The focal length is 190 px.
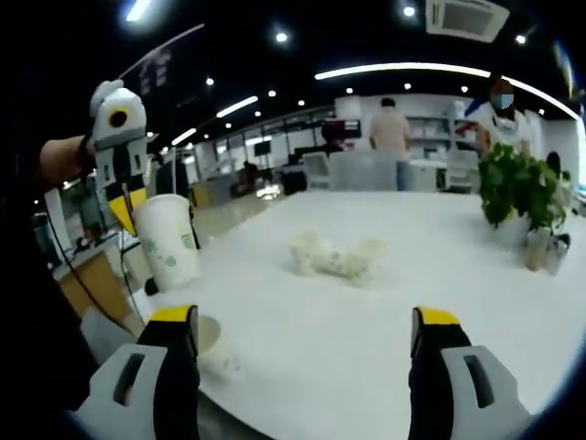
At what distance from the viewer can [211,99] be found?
3523mm

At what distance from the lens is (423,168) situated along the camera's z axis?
90.58 inches

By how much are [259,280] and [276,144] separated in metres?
5.564

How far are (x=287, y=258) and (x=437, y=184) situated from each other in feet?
8.787

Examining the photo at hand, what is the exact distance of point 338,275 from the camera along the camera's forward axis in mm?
433

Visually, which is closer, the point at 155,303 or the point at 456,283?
the point at 456,283

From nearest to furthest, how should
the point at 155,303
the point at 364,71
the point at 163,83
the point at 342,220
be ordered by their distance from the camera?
the point at 155,303 < the point at 342,220 < the point at 163,83 < the point at 364,71

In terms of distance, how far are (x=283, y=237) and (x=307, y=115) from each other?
5.291m

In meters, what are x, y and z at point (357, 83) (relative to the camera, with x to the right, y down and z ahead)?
(1.440, -3.633, 3.977)

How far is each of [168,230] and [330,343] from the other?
0.277m

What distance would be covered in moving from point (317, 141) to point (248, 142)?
209.5 centimetres

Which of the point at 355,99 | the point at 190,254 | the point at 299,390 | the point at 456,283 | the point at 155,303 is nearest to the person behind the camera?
the point at 190,254

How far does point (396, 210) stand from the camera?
0.780 metres

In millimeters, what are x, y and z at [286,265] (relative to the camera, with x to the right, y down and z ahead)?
(-43, 113, 515)

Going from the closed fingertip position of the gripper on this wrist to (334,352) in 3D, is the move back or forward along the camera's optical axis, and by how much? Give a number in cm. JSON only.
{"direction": "forward", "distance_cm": 12.1}

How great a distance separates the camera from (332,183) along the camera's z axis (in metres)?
1.287

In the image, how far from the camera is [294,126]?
16.931ft

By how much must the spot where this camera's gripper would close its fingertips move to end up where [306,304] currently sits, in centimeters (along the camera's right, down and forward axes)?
(-0.3, 10.6, 23.6)

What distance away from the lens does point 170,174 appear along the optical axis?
55.4cm

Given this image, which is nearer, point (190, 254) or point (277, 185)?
point (190, 254)

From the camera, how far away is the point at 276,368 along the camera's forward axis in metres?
0.231

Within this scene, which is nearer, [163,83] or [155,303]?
[155,303]

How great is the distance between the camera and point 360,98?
4182mm

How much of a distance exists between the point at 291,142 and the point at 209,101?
264.8cm

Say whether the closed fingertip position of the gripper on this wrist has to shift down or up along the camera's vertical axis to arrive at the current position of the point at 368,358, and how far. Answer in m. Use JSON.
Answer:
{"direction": "down", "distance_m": 0.145}

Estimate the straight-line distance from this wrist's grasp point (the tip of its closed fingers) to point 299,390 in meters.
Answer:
0.184

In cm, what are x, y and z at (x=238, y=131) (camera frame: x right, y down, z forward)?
(-197.9, -284.9, 534.7)
